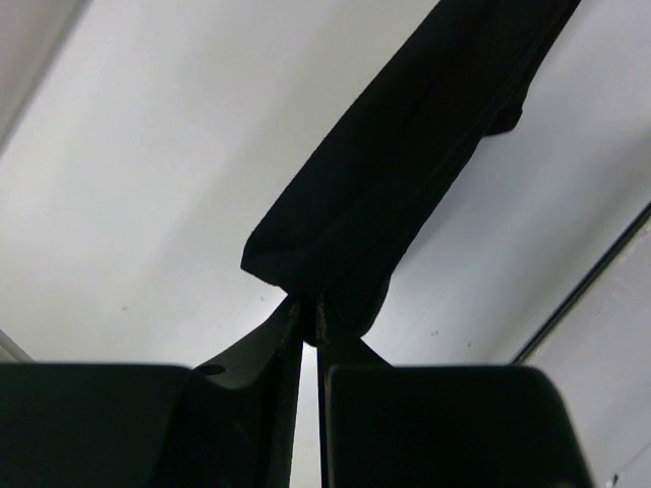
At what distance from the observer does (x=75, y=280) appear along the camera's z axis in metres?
0.549

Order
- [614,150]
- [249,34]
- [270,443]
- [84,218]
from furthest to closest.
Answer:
[84,218] → [249,34] → [614,150] → [270,443]

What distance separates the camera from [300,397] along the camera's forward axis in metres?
0.130

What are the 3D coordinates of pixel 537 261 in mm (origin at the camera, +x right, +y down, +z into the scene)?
(237, 16, 443)

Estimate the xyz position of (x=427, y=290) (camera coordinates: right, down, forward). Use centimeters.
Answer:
(11.9, 4.9, 46.5)

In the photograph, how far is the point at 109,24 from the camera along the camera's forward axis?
0.524 meters

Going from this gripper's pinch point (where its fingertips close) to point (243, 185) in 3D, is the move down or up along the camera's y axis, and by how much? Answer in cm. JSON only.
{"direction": "up", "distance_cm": 9.5}

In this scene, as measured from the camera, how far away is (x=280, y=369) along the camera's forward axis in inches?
3.20

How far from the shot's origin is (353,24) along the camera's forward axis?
1.536ft

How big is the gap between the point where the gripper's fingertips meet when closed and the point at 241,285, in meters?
0.372

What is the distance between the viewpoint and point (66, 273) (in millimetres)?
551

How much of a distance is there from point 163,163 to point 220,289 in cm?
18.1

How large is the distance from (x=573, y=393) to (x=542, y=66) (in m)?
0.363

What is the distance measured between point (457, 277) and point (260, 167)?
270mm

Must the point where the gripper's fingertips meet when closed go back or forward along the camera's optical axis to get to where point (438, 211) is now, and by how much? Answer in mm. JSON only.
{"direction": "forward", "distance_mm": 310}

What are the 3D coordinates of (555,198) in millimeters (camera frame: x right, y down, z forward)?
(254, -54, 437)

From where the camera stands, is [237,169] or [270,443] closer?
[270,443]

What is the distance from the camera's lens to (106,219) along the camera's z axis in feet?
1.761

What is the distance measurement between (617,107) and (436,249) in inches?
9.54

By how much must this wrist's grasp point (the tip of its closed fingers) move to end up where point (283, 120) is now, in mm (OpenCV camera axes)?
(-46, -172, 338)

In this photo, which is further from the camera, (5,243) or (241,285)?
(5,243)

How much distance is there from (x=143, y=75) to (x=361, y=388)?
59.1 cm

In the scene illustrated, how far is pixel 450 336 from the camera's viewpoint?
46.3 cm

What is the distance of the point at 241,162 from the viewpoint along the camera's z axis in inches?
19.67

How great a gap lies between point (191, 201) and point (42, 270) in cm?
24.9

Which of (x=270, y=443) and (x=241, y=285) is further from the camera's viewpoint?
(x=241, y=285)

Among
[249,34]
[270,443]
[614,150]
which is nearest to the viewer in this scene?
[270,443]
